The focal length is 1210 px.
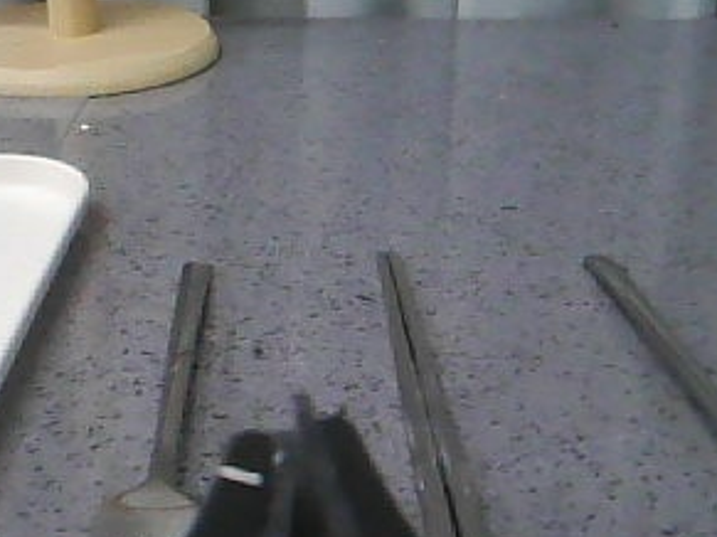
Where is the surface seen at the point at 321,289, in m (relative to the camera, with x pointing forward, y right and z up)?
(0.376, -0.011, -0.006)

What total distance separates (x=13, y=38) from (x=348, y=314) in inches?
12.74

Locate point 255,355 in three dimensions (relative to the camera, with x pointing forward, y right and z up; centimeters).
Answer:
(33.7, -2.9, -2.4)

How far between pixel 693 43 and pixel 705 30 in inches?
1.10

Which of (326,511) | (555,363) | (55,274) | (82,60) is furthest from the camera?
(82,60)

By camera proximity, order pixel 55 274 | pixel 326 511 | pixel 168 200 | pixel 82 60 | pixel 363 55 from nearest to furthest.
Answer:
pixel 326 511, pixel 55 274, pixel 168 200, pixel 82 60, pixel 363 55

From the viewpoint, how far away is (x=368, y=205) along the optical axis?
1.433 ft

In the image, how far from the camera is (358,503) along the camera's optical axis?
0.097m

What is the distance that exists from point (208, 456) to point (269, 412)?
0.080 ft

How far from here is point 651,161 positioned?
48.6cm

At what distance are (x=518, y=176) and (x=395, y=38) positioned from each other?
0.210 m

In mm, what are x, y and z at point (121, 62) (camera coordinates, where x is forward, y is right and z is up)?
(568, -113, 98)

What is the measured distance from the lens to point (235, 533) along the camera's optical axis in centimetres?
9.2

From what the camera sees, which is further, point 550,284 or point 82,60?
point 82,60

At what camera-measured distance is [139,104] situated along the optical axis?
1.771ft

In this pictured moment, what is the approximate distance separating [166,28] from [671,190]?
28.4 cm

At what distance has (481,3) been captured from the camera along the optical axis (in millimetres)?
697

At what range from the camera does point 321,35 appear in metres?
0.658

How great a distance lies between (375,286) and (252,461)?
273 millimetres

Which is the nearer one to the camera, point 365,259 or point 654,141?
point 365,259

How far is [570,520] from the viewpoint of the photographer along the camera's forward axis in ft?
0.907

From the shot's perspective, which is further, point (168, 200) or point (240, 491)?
point (168, 200)

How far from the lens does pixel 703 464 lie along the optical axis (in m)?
0.298
